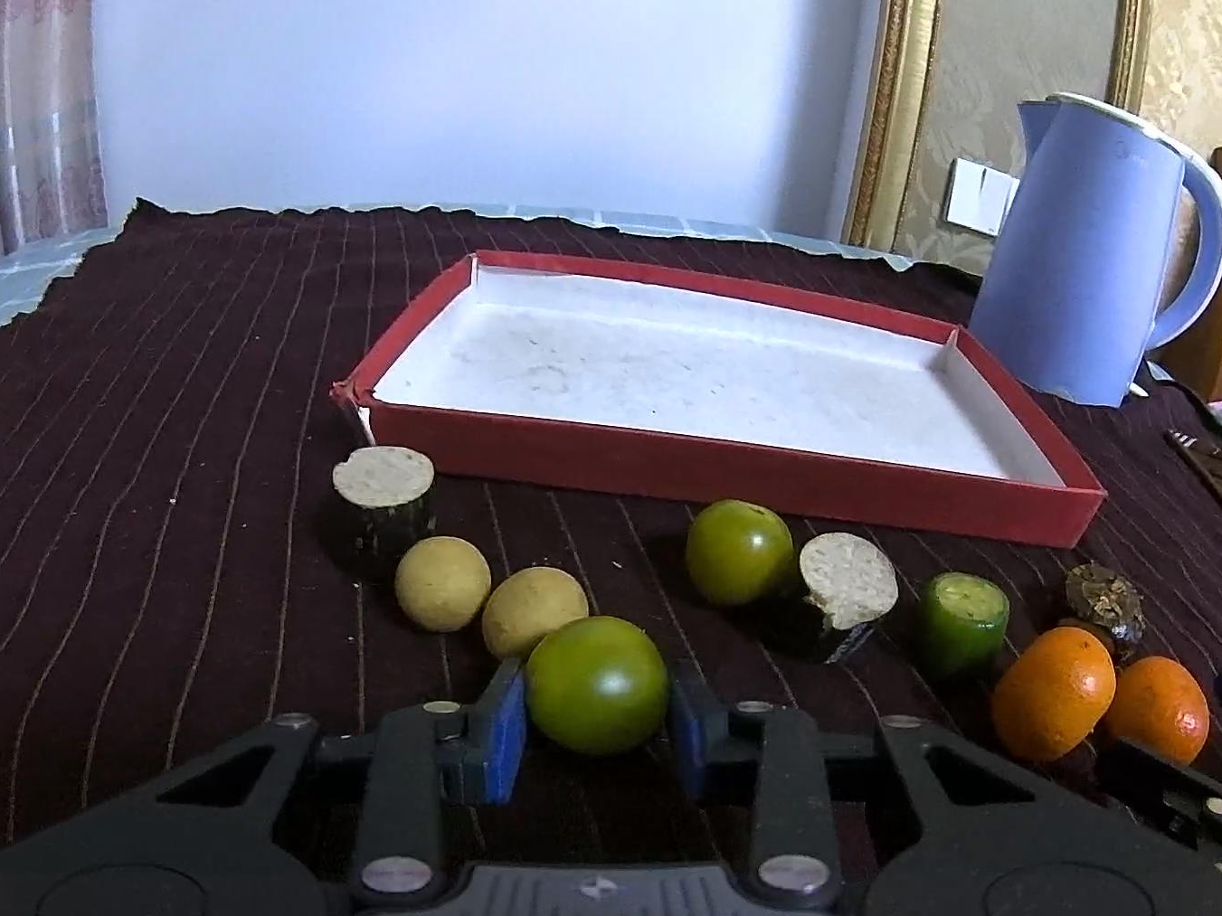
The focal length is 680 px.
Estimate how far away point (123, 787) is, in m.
0.129
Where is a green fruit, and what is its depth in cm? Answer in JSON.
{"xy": [595, 676], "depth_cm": 13.4}
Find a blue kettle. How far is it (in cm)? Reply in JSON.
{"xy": [1067, 297], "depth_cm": 37.7}
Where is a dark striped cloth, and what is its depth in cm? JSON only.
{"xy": [108, 582], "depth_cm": 18.3}
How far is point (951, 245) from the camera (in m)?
0.758
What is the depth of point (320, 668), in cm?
17.4
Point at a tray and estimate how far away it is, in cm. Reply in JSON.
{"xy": [626, 378], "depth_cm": 33.2}
